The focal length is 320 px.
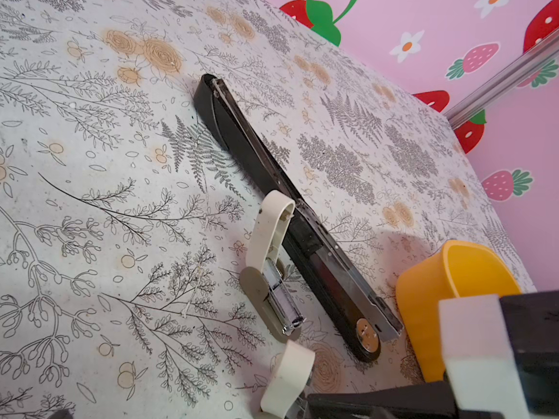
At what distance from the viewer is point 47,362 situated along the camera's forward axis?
14.6cm

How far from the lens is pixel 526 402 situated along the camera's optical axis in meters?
0.121

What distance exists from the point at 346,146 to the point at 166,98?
26.9cm

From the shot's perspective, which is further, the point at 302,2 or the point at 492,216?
the point at 492,216

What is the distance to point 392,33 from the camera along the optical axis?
71.1cm

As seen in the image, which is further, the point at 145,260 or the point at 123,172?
the point at 123,172

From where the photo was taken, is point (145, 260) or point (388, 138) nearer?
point (145, 260)

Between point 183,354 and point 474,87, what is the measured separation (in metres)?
0.931

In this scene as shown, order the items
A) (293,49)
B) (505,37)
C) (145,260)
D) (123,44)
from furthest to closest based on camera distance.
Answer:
1. (505,37)
2. (293,49)
3. (123,44)
4. (145,260)

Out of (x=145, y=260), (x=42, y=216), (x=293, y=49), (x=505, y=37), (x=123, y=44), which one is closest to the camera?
(x=42, y=216)

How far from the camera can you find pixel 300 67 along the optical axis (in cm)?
51.6

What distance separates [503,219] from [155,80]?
0.809 metres

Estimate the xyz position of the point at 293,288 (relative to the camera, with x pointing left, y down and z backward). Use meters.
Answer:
(-0.010, 0.066, -0.288)

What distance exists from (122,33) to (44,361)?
11.10 inches

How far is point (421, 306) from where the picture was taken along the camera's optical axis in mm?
346

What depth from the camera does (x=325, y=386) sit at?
0.851 feet

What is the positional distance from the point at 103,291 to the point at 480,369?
188mm

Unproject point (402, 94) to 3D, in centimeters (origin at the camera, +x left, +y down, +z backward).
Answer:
(-24.7, -22.1, -76.2)

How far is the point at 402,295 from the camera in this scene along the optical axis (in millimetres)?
370

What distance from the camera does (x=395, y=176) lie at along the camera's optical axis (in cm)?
54.1

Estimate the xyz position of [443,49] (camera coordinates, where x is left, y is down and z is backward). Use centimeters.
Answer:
(-32.8, -30.5, -77.4)

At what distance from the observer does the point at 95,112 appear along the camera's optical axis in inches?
9.51

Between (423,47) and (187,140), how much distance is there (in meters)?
0.642
